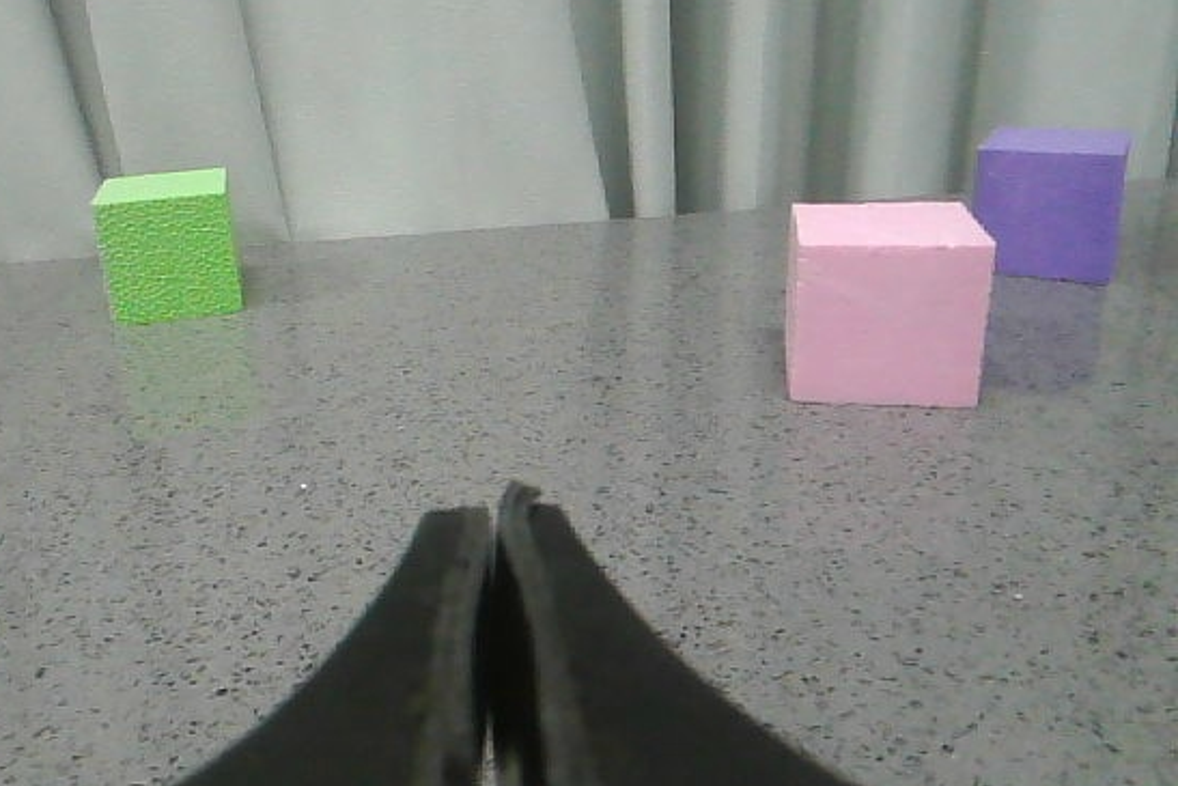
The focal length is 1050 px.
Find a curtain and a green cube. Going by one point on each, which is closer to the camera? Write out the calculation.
Curtain: pixel (446, 35), depth: about 61.0 cm
Green cube: pixel (169, 244), depth: about 49.9 cm
Depths: 49.9 < 61.0
Answer: green cube
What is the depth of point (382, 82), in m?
0.619
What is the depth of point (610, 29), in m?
0.620
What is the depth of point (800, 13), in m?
0.630
